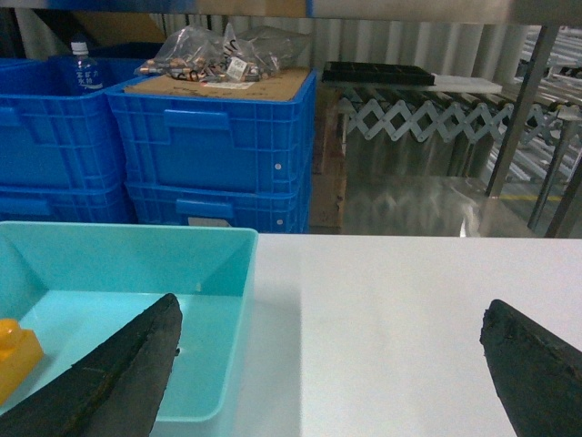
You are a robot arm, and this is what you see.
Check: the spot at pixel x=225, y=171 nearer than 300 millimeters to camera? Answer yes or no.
no
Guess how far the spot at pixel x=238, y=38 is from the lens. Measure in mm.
Approximately 785 millimeters.
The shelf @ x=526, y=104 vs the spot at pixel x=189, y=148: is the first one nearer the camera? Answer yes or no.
no
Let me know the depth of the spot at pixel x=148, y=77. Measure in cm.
The camera is 73.1 centimeters from the spot at pixel x=148, y=77.
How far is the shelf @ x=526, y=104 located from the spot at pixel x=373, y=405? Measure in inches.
Around 49.0 inches.
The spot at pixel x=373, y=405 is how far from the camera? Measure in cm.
Around 35.6 centimeters.
